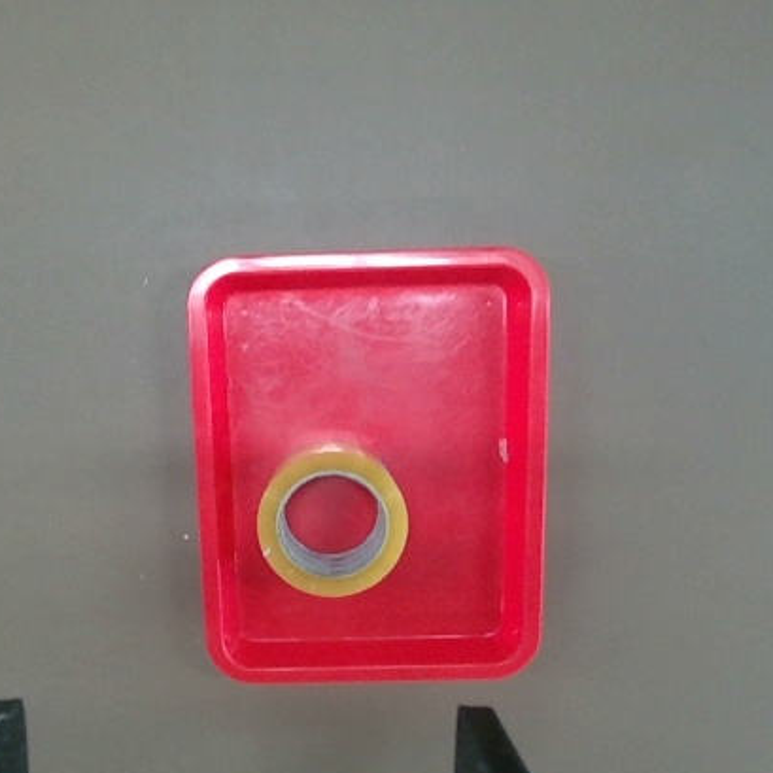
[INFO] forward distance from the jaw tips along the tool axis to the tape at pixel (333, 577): 15.0 in.
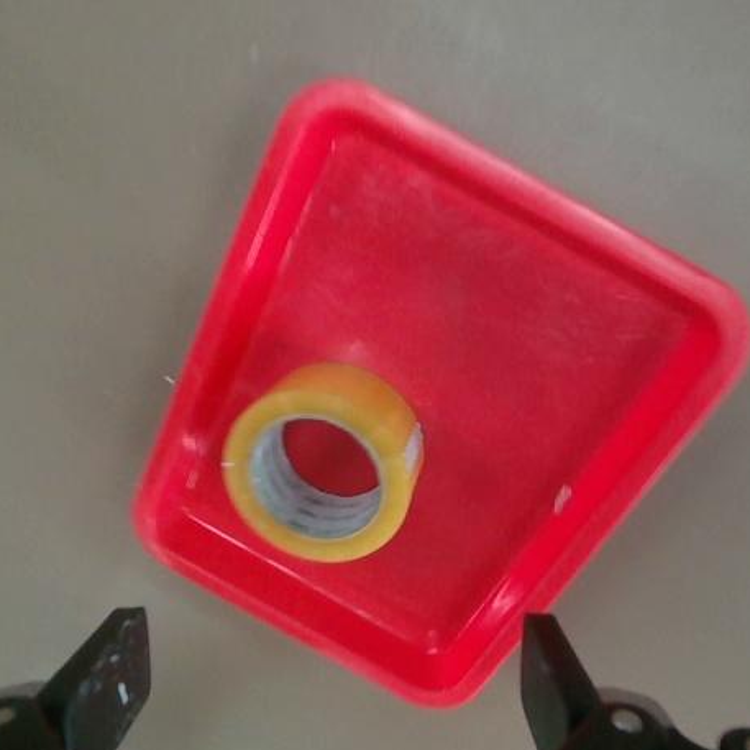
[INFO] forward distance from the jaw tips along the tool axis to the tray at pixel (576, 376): 8.0 in.
